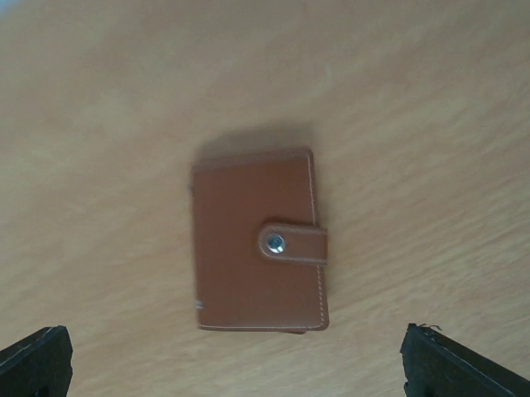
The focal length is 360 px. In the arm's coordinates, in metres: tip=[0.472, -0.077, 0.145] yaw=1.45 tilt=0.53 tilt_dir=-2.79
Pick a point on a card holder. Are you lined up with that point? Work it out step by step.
Card holder: pixel (259, 239)
Where the gripper would land: (288, 279)
Offset right in the image: about -0.016 m
Offset up in the image: about 0.023 m
Image right, in the arm's axes = (cos(yaw), sin(yaw)) = (cos(1.45), sin(1.45)) = (0.121, 0.993)
Image up, in the arm's axes = (-sin(yaw), cos(yaw)) = (-0.993, 0.121)
Move = offset right * image right + offset up * image up = -0.016 * (0.121, 0.993) + 0.023 * (-0.993, 0.121) = (-0.025, -0.013) m
New position = tip + move = (0.472, -0.077) + (-0.025, -0.013) = (0.447, -0.090) m
Distance to move = sqrt((-0.025)^2 + (-0.013)^2) = 0.028 m
Lined up (within 0.02 m)? 0.028 >= 0.02, so no
